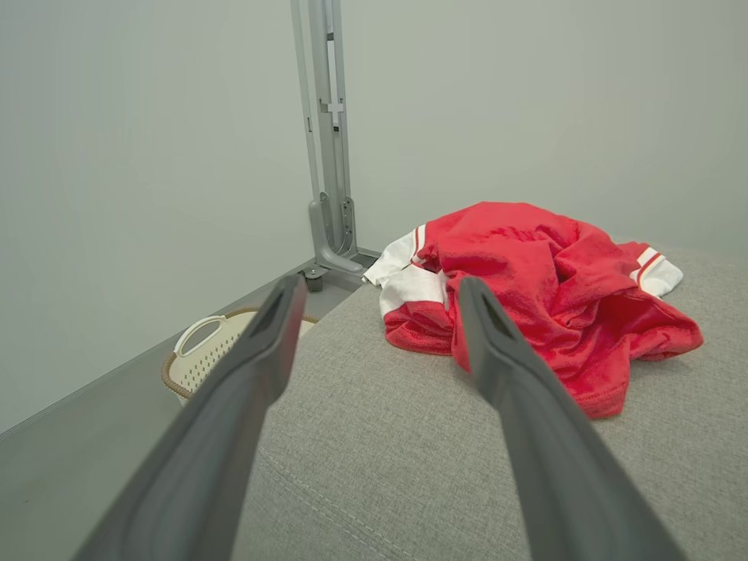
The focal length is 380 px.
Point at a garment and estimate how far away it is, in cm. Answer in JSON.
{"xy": [541, 289], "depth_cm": 27.5}
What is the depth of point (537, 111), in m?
0.77
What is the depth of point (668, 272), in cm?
36.6
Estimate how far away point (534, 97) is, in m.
0.77
